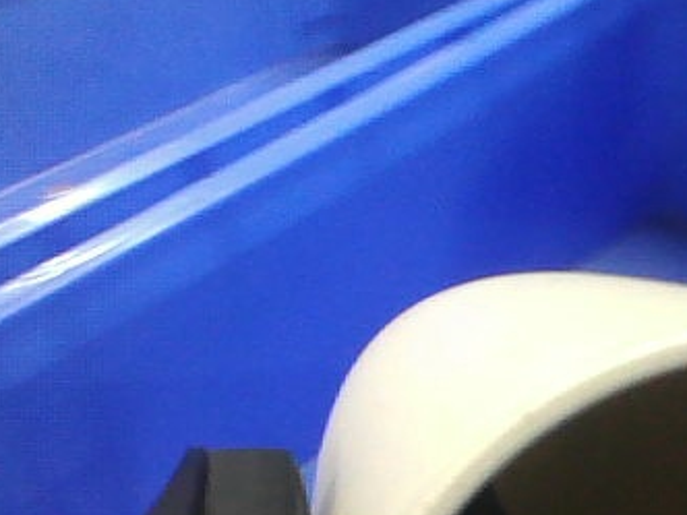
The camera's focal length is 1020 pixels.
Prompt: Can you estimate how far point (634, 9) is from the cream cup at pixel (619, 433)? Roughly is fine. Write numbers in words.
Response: Fourteen inches

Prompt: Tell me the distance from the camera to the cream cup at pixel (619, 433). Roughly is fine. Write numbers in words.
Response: Six inches

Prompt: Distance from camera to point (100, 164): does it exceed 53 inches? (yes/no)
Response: No

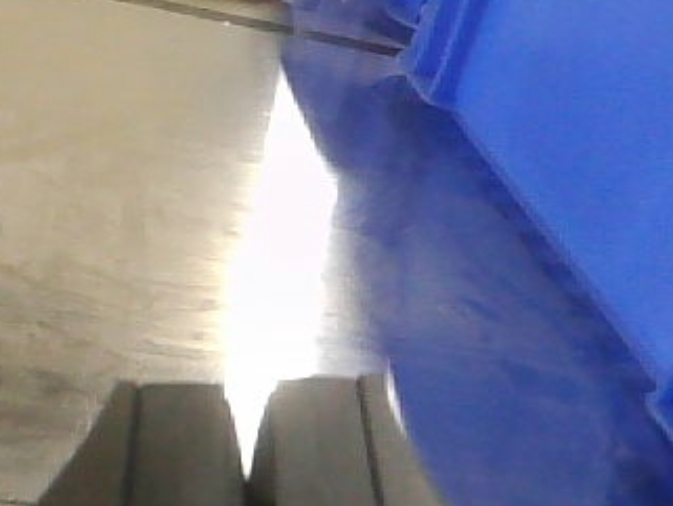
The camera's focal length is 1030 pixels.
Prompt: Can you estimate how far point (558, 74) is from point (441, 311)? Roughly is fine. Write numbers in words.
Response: Four inches

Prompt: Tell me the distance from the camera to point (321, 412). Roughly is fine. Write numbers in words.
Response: Four inches

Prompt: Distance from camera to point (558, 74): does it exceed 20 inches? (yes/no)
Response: No

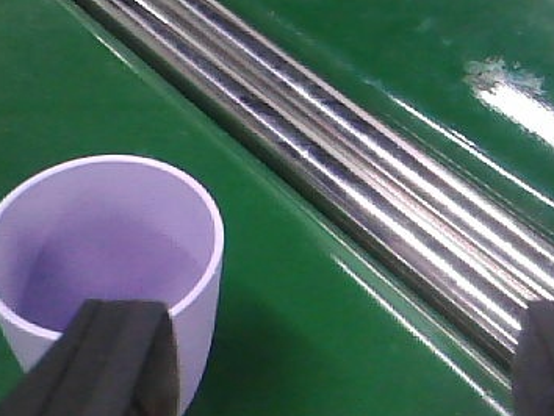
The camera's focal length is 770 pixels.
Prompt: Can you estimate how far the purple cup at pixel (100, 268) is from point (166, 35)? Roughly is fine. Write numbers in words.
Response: Nine inches

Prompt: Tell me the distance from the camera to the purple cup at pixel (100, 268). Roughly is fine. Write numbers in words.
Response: Thirteen inches

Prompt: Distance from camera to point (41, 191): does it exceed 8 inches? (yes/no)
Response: Yes

